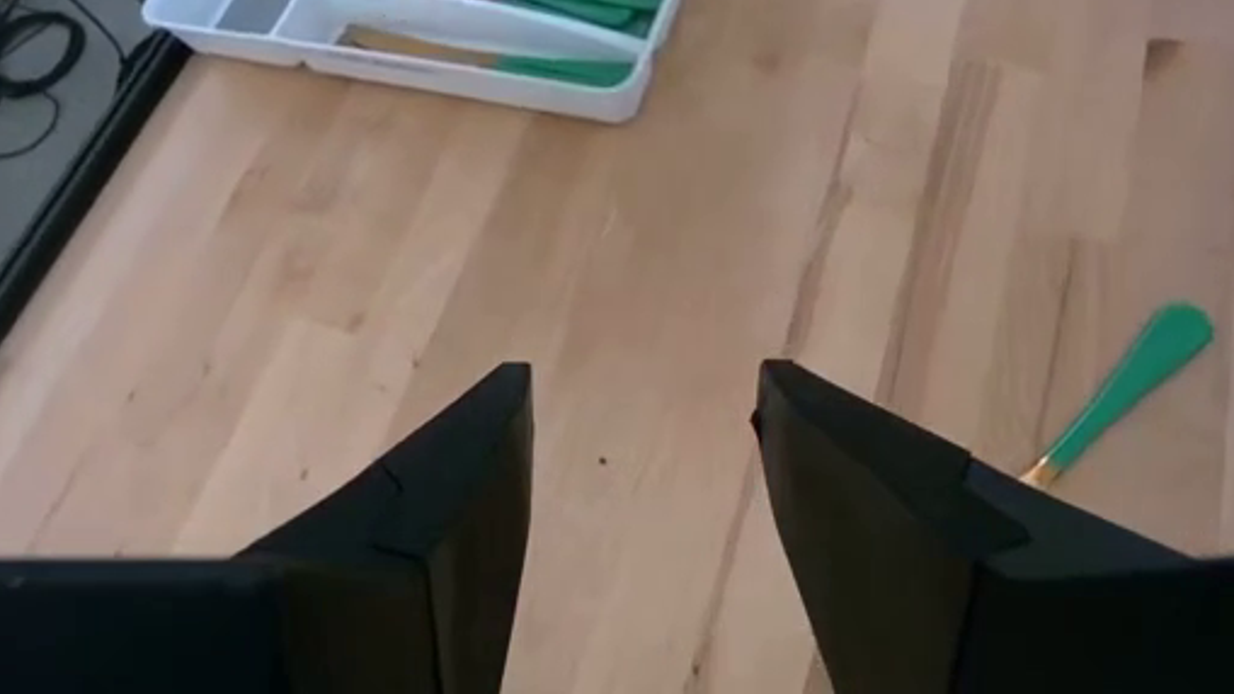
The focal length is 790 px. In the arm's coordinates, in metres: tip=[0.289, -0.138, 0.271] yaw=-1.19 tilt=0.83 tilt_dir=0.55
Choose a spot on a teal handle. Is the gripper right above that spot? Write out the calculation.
Teal handle: at (1172, 340)
Spot straight below the gripper: (704, 578)
Error right in the image ≈ 0.220 m
Error up in the image ≈ 0.095 m
Image right, in the arm's axes = (cos(yaw), sin(yaw)) = (cos(-1.19), sin(-1.19)) = (0.372, -0.928)
Image up, in the arm's axes = (-sin(yaw), cos(yaw)) = (0.928, 0.372)
Move = error right · image right + error up · image up = 0.220 · (0.372, -0.928) + 0.095 · (0.928, 0.372) = (0.170, -0.169) m
Goal = tip + move = (0.289, -0.138) + (0.170, -0.169) = (0.459, -0.307) m
Distance to move = √(0.170² + (-0.169)²) = 0.240 m
Lined up (within 0.02 m)? 0.240 ≥ 0.02, so no
